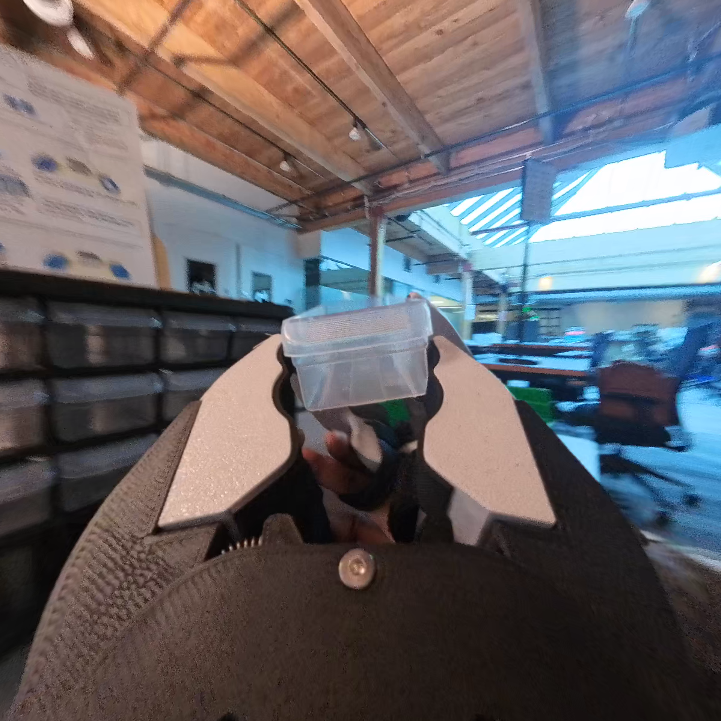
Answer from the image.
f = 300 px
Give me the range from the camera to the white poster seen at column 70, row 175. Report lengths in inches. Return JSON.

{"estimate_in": 18.5}

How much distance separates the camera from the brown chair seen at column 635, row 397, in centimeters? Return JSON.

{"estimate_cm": 161.5}

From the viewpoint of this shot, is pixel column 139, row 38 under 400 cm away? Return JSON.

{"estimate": true}

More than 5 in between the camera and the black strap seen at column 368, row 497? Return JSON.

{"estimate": true}

